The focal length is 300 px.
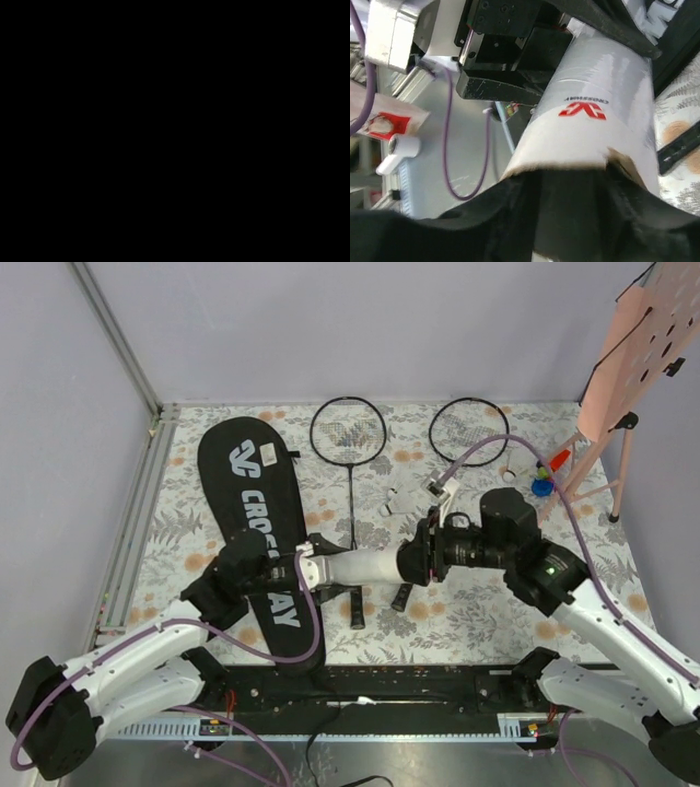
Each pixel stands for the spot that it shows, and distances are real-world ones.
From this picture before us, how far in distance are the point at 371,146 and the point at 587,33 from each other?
2.647 metres

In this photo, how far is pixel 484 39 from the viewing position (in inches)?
8.73

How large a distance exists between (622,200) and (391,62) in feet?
0.490

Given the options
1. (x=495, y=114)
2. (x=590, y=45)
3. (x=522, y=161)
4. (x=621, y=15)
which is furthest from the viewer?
(x=495, y=114)

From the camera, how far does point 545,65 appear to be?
25.6cm

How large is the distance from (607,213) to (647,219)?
0.021m

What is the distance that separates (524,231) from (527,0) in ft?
0.533

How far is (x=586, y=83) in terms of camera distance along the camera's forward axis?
5.82 inches

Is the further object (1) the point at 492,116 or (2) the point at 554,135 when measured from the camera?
(1) the point at 492,116

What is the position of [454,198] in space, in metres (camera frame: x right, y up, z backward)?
(-0.141, -0.140, -0.638)

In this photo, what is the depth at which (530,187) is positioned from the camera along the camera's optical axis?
0.107 m

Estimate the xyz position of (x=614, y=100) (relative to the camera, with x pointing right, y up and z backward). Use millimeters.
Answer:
(44, 15, -138)

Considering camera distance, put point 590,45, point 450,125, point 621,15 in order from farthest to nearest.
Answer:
point 450,125 > point 621,15 > point 590,45

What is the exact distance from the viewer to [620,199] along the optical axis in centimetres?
8.3

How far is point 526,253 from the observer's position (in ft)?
0.327

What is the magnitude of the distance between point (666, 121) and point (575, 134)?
30.0 cm

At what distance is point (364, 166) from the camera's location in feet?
8.218

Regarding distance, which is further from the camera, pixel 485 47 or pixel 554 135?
pixel 485 47

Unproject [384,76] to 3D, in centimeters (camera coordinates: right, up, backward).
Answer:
(-47.9, 19.1, -109.1)

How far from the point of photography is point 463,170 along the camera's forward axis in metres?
0.641

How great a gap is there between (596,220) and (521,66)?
15.5 cm

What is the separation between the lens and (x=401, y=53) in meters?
0.171

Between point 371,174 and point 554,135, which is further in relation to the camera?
point 371,174
